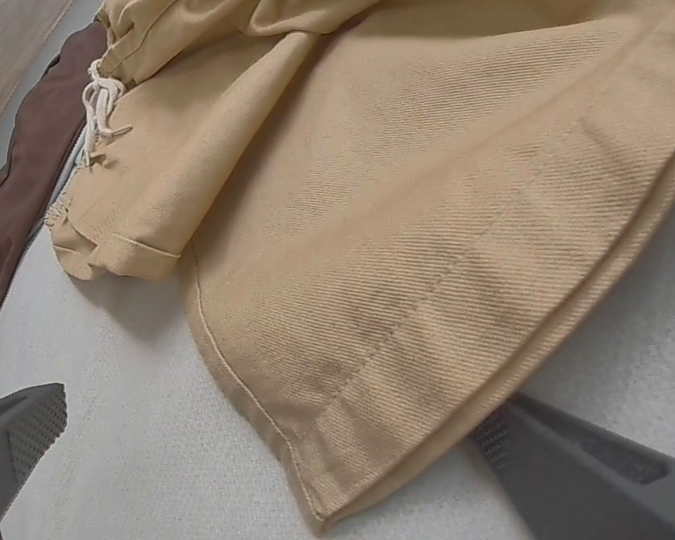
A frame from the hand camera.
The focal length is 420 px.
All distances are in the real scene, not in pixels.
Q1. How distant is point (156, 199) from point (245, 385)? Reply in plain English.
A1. About 7.6 centimetres.

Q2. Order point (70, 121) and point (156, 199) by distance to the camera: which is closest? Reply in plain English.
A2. Point (156, 199) sits closer.

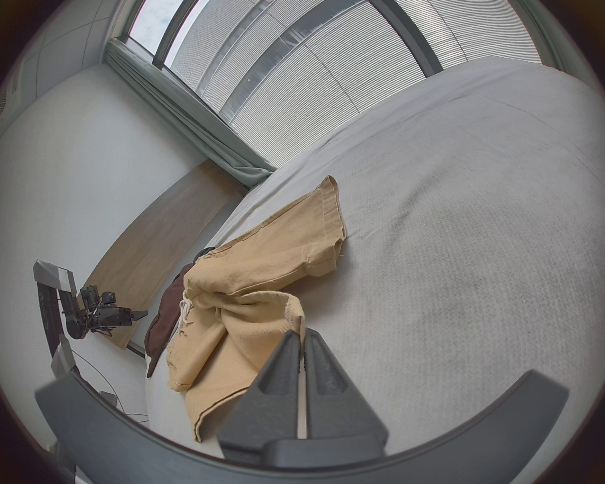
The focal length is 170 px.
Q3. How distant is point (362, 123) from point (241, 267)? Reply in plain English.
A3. About 62.8 centimetres.

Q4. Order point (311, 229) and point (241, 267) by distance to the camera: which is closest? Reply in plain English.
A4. Point (241, 267) sits closer.

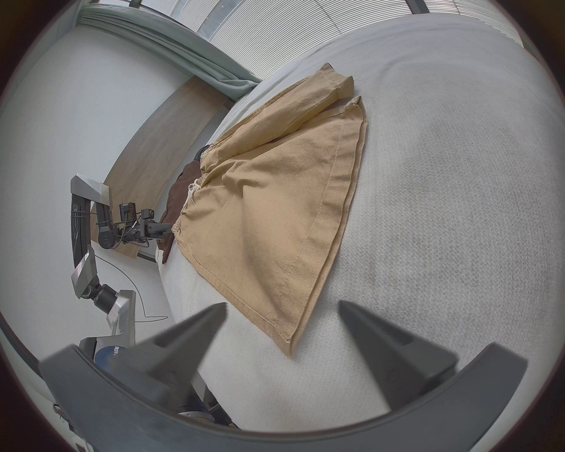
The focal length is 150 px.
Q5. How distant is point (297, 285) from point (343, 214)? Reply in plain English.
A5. About 5.7 centimetres.

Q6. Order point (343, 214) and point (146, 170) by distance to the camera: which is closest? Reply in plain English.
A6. Point (343, 214) sits closer.

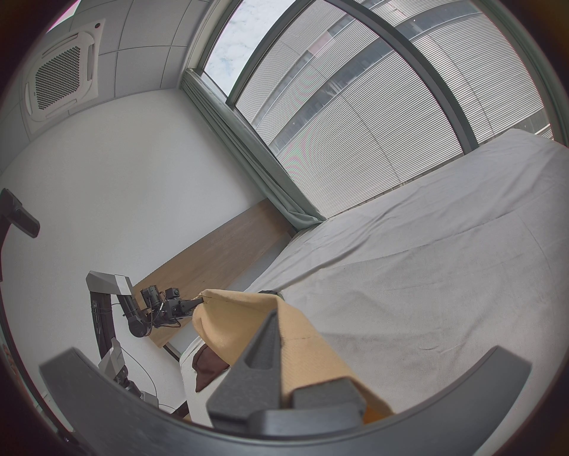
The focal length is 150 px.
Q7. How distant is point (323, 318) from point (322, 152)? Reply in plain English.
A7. About 114.4 centimetres.

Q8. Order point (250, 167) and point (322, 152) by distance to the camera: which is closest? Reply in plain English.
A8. Point (322, 152) sits closer.

